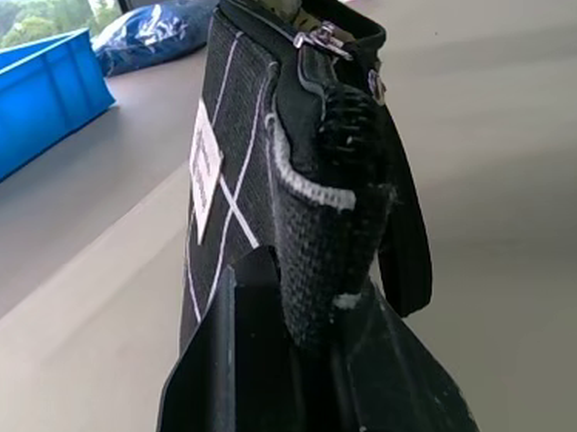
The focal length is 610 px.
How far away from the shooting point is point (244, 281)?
76 millimetres

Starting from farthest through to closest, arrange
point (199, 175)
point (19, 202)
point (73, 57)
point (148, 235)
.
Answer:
1. point (73, 57)
2. point (19, 202)
3. point (148, 235)
4. point (199, 175)

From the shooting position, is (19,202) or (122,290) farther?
(19,202)

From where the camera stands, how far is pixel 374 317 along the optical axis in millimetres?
71

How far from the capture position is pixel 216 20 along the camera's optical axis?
174mm

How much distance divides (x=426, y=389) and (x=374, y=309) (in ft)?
0.036

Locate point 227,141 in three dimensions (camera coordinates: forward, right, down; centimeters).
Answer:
(15.4, -1.5, -1.9)

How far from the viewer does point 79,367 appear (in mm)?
231

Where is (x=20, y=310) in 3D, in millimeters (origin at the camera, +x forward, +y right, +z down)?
(282, -128, 46)

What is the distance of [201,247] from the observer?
0.557 feet

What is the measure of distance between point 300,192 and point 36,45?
0.633 metres

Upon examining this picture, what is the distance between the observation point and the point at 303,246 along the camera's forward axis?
6.6 centimetres

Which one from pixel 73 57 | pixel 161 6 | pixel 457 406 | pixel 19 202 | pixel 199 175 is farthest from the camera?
pixel 161 6

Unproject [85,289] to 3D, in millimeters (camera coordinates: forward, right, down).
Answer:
(284, -97, 35)

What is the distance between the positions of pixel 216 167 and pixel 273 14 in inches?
1.62

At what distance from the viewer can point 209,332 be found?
7.0 cm

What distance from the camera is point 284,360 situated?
6.6 centimetres

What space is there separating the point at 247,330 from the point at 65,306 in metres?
0.232

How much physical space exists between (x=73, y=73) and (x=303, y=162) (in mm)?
546

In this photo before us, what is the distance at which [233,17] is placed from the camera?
159 mm

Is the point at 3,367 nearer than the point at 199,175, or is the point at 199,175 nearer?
the point at 199,175

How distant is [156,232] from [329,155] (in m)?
0.264

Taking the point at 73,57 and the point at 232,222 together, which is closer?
the point at 232,222
